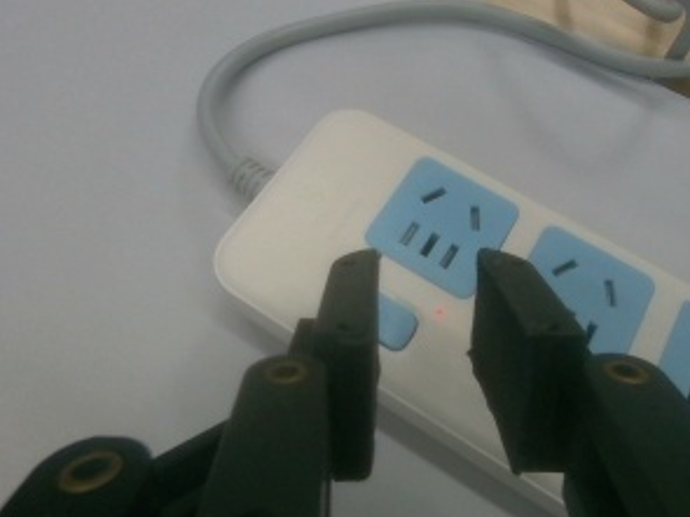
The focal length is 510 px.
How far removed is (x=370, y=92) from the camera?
0.200 m

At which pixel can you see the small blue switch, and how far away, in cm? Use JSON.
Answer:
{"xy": [396, 324], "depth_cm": 13.3}

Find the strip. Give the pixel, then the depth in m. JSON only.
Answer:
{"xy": [309, 211], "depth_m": 0.147}

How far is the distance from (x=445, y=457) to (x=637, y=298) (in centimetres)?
7.1

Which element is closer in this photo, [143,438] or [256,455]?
[256,455]

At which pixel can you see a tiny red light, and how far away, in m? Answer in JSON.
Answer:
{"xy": [438, 314], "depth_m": 0.134}

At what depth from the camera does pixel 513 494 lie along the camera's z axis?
143mm

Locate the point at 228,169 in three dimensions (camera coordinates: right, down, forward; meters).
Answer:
(-0.037, -0.029, 0.167)

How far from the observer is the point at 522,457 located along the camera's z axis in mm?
74

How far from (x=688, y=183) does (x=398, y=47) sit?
12.5 cm

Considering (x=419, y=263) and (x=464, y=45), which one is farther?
(x=464, y=45)

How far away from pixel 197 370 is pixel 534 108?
6.16 inches

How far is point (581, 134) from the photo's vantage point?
190 mm

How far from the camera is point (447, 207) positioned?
0.146 meters

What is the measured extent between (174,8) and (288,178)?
0.395 ft

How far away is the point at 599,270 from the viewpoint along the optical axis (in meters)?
0.136

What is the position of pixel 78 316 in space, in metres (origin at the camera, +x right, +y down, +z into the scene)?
(-0.085, 0.019, 0.168)

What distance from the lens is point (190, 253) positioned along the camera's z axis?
0.175m

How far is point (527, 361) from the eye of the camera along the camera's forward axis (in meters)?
0.071

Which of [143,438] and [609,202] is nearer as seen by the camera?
[143,438]
